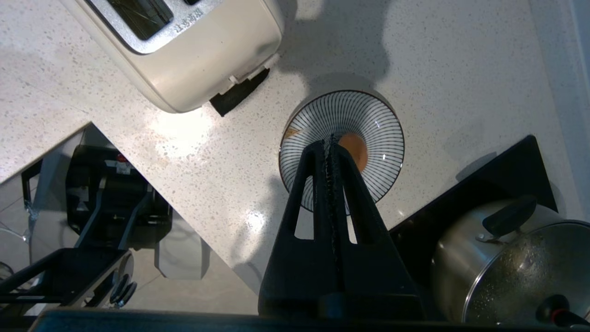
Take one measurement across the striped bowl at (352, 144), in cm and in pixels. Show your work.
True span ~ 17.6 cm
Edge pixels: (282, 136), (404, 150)
Apparent span = sqrt((404 - 282)**2 + (150 - 136)**2) = 123 px
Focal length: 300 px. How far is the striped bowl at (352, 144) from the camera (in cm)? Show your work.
Distance from the camera = focal length * true span / apparent span = 300 * 17.6 / 123 = 42.9 cm
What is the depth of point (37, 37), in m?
0.325
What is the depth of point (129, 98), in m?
0.360
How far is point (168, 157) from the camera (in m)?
0.394
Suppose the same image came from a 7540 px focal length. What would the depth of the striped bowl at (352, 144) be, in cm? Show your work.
Distance from the camera = focal length * true span / apparent span = 7540 * 17.6 / 123 = 1078.9 cm
